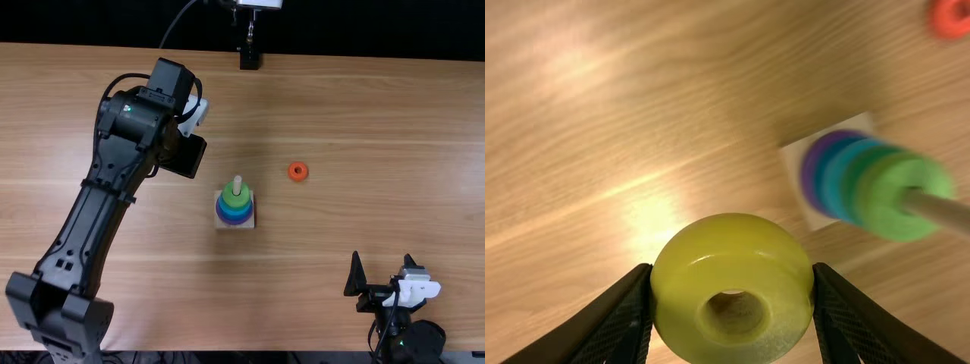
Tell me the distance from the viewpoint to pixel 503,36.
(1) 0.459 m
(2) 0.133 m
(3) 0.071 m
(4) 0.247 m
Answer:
(4) 0.247 m
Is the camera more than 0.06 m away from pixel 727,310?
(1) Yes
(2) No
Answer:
(1) Yes
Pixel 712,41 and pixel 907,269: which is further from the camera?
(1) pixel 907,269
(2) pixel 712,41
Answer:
(1) pixel 907,269
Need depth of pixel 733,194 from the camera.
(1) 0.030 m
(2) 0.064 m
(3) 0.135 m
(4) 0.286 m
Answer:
(4) 0.286 m
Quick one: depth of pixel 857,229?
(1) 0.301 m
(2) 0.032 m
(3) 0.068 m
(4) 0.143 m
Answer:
(1) 0.301 m
